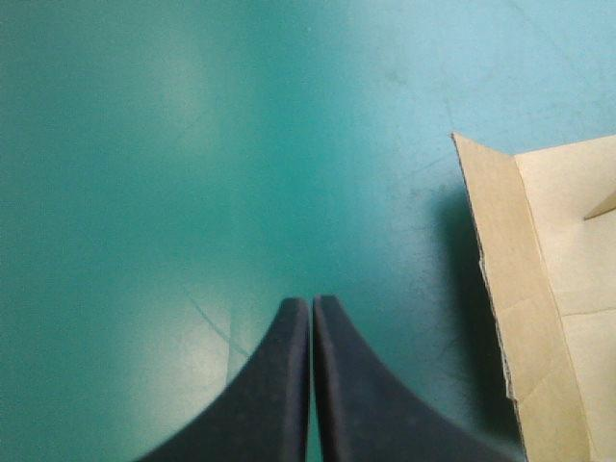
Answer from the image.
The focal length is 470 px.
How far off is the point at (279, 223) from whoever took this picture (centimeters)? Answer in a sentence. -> Measured from the camera, the point at (279, 223) is 32.6 cm away.
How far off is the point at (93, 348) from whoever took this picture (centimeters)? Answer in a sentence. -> Measured from the camera, the point at (93, 348) is 33.2 cm away.
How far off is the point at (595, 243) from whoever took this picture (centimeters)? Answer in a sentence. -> Measured from the camera, the point at (595, 243) is 27.3 cm away.
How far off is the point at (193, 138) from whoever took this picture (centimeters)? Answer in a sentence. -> Measured from the camera, the point at (193, 138) is 35.0 cm away.
